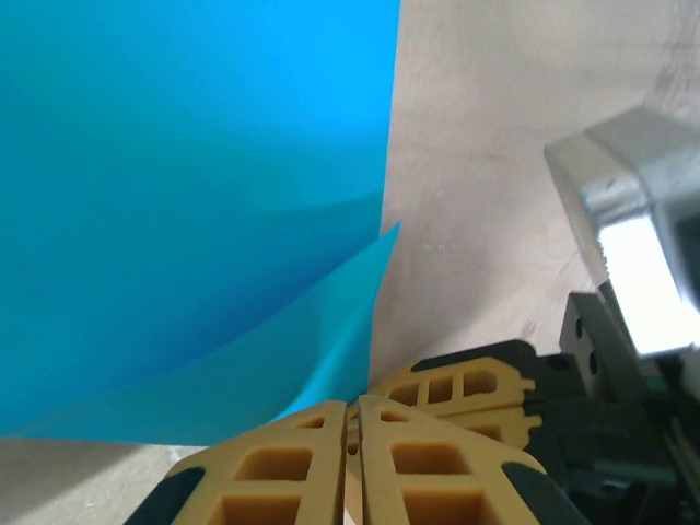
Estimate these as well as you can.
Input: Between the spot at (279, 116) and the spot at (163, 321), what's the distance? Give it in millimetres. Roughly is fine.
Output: 44 mm
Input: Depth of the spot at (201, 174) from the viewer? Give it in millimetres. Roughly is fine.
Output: 74 mm
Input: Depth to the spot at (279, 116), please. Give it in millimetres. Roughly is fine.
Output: 83 mm
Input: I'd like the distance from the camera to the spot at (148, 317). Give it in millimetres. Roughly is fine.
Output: 73 mm
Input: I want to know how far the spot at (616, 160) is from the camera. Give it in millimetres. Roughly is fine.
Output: 80 mm
